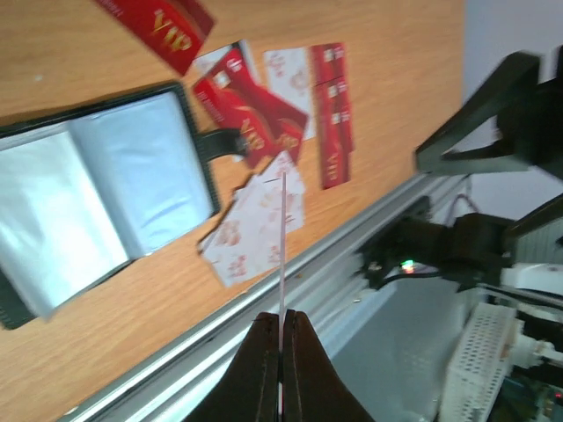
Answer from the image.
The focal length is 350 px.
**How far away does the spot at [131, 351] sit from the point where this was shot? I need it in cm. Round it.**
Roughly 25 cm.

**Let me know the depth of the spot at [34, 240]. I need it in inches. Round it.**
Roughly 7 in.

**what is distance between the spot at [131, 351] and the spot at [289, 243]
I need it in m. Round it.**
Roughly 0.17 m.

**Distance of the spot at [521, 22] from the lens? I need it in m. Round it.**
Roughly 0.56 m.

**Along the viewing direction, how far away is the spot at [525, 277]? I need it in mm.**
Roughly 379 mm.

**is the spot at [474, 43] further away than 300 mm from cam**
Yes.

